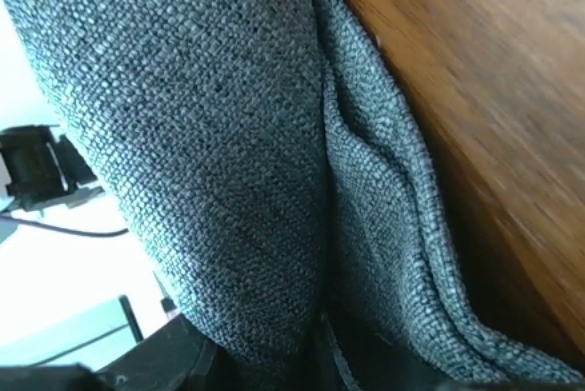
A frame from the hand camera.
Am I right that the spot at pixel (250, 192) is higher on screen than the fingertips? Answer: Yes.
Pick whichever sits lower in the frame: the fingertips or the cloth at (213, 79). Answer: In the frame, the fingertips appear lower than the cloth at (213, 79).
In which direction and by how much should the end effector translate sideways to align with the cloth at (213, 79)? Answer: It's 0.8 centimetres left.
